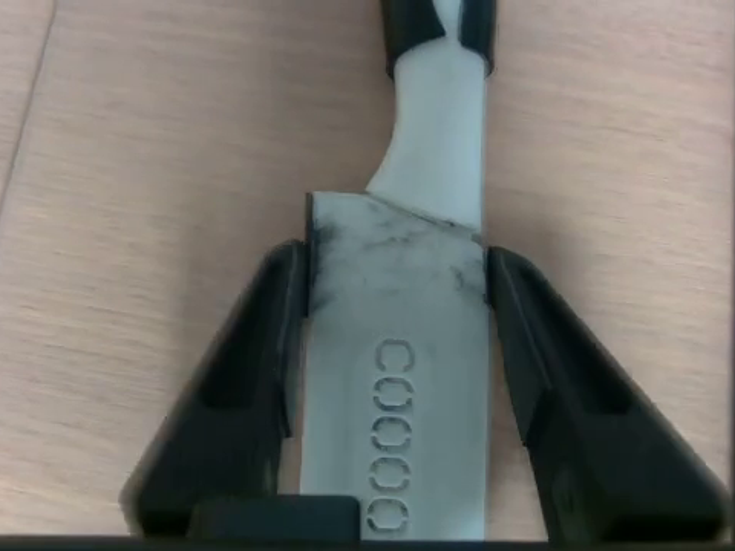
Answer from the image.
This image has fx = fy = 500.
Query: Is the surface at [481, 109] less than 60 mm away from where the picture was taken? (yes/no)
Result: No
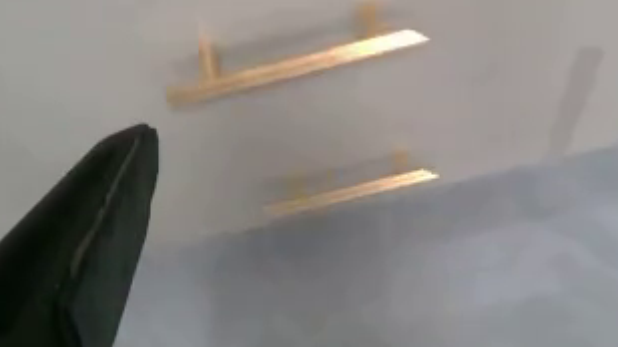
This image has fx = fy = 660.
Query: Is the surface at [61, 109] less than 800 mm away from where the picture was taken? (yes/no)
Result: Yes
